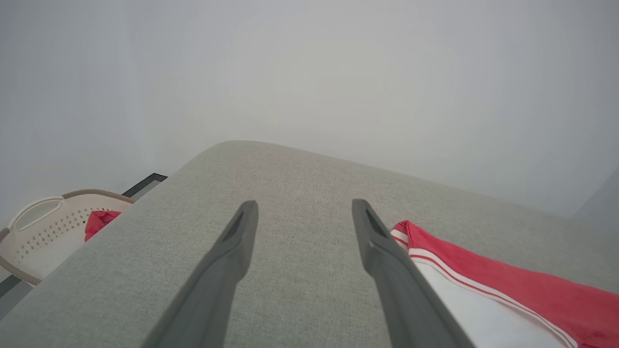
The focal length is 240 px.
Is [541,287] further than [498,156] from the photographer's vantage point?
No

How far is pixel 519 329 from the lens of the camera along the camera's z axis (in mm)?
208

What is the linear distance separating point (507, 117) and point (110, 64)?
3.490 feet

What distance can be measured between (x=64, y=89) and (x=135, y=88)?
8.35 inches

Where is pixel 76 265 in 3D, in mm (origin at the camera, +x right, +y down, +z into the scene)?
(-239, 82, 232)

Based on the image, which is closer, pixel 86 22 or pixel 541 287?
pixel 541 287

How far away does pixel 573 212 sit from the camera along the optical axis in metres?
0.657

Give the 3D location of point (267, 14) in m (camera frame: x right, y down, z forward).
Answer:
(-0.099, -0.409, 0.552)

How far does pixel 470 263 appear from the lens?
0.845 feet

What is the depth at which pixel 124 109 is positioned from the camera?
72.4 centimetres

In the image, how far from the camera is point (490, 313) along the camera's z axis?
0.713 feet

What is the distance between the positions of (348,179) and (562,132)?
1.958 ft

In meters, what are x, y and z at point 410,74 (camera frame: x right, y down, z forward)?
(0.242, -0.266, 0.558)

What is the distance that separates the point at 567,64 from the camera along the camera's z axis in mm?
481

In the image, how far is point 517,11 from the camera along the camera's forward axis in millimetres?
452

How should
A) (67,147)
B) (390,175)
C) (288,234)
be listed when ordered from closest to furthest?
1. (288,234)
2. (390,175)
3. (67,147)

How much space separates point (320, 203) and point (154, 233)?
212mm

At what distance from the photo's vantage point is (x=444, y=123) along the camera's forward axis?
0.602 m

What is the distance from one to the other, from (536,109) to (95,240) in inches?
34.41

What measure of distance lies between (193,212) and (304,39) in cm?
48.8

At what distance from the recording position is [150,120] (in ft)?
2.601

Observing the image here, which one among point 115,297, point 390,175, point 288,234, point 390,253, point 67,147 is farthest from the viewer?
point 67,147

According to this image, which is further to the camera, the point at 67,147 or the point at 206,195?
the point at 67,147
